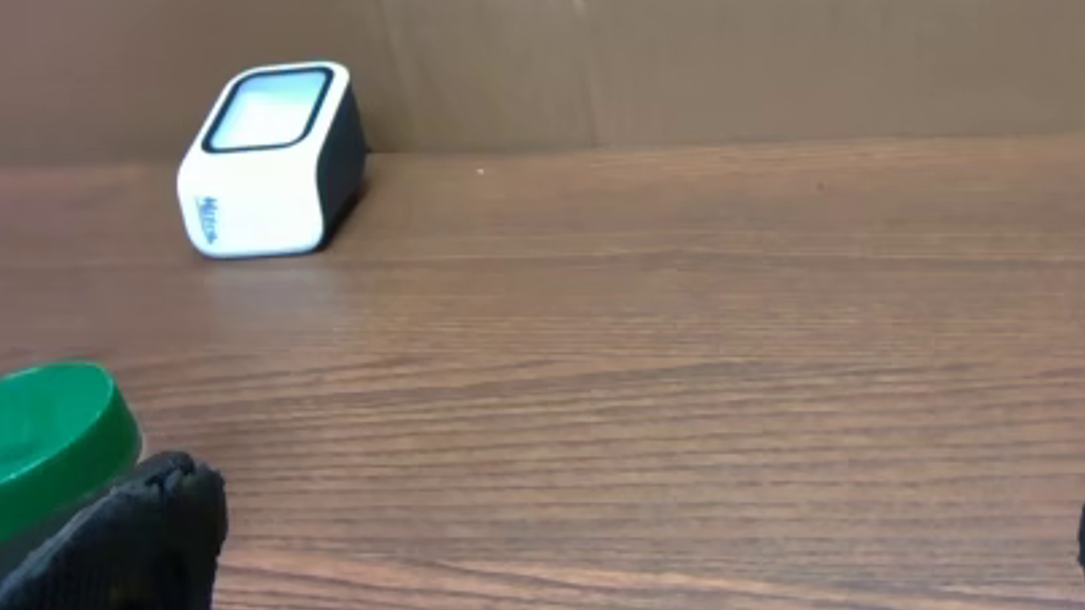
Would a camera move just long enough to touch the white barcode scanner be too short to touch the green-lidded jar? no
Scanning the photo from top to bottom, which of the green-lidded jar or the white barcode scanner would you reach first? the white barcode scanner
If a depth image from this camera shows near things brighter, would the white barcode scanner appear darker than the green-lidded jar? yes
